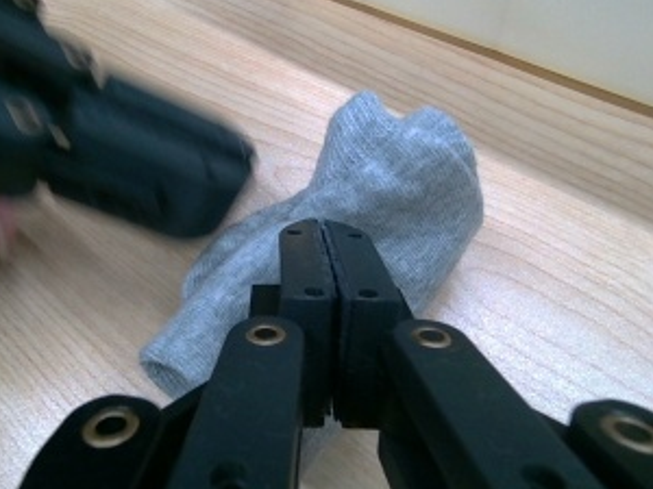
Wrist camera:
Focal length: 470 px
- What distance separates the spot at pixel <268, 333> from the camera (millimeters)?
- 67 millimeters
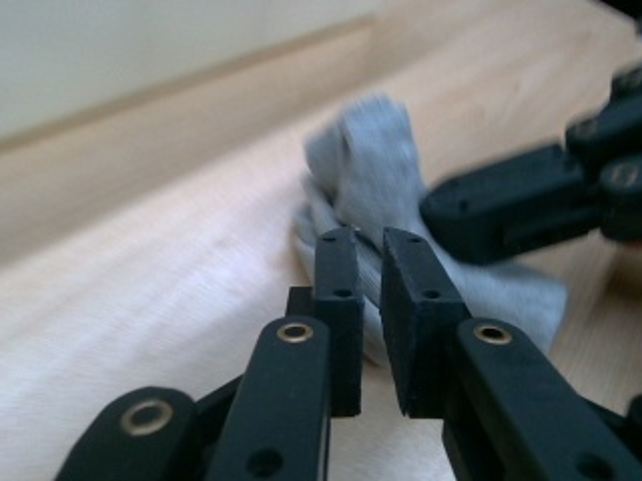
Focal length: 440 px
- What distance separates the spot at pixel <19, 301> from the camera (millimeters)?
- 113 millimeters
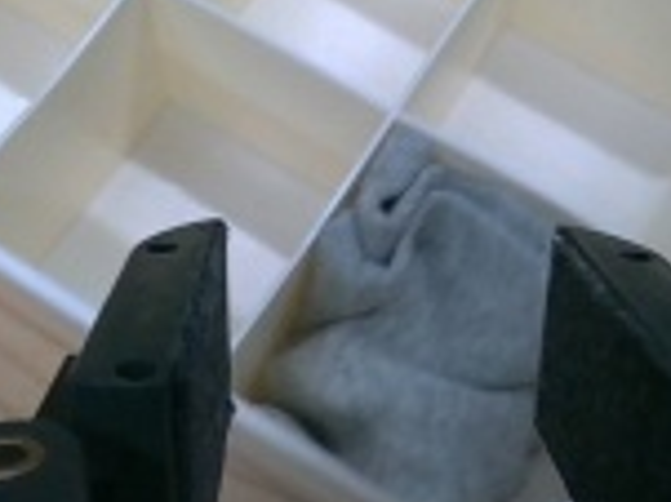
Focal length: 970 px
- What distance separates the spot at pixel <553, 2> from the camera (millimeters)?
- 228 millimeters
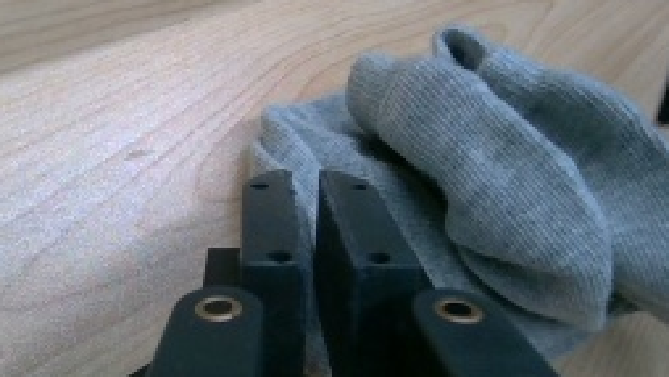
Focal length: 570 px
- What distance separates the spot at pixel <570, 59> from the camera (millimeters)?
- 239 millimeters
